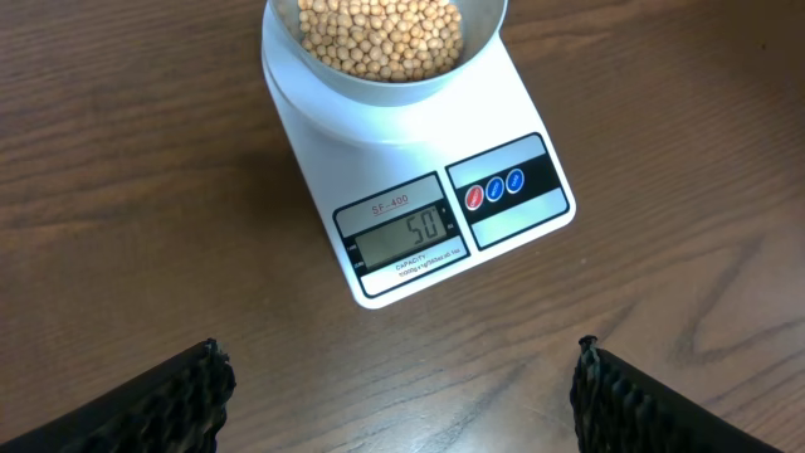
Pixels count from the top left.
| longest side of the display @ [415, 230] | 2 in |
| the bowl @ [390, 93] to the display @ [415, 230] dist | 3 in |
